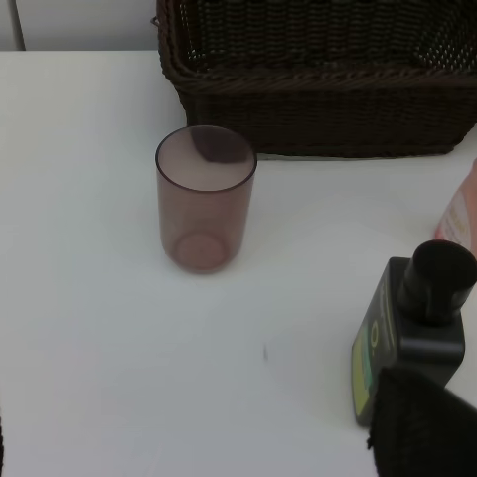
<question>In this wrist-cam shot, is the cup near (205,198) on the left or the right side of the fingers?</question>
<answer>right</answer>
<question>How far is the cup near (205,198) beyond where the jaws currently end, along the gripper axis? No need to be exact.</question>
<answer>27 centimetres</answer>
